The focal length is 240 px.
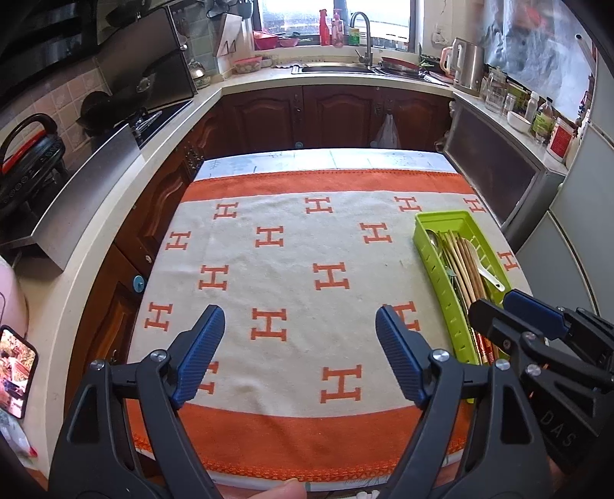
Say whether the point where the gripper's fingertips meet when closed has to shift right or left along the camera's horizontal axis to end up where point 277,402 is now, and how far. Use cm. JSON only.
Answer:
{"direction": "left", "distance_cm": 2.6}

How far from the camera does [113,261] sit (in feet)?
1.107

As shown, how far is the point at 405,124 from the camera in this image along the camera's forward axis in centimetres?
95.4

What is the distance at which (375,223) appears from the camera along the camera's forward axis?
0.389m

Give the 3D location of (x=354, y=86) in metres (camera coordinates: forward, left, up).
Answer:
(0.833, -0.228, 0.658)

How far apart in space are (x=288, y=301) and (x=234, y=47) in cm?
131.6

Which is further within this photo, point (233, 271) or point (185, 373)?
point (233, 271)

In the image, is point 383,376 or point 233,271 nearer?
point 383,376

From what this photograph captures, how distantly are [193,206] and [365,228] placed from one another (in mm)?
338

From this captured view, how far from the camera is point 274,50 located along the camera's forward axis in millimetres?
1076

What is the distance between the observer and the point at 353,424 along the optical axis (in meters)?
0.200

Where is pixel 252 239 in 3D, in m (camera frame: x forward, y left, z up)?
(0.381, 0.079, 0.003)

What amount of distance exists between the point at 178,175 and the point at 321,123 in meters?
0.677

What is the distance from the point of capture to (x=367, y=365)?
24.5 cm

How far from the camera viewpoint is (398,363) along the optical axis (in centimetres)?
8.3

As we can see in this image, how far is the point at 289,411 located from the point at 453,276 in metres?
0.285

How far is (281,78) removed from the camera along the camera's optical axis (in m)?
0.804

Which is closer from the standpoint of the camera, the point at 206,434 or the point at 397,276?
the point at 206,434

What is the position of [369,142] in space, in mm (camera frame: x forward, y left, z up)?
(1037, -331, 479)

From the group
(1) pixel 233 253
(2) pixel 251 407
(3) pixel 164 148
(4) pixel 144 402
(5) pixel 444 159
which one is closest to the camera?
(4) pixel 144 402

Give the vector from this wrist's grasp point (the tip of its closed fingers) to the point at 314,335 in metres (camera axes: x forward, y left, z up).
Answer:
(0.146, -0.017, -0.081)

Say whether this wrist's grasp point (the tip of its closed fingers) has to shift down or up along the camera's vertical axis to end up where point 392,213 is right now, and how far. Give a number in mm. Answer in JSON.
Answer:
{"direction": "up", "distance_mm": 86}

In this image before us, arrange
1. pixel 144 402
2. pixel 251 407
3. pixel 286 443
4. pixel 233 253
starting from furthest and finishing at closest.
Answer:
pixel 233 253 > pixel 251 407 > pixel 286 443 > pixel 144 402

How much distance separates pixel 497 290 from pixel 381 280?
19.3cm

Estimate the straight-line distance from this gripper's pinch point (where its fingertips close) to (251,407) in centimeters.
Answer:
18.7

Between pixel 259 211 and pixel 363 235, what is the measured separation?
0.616ft

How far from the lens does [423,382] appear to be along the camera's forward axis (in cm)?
6.3
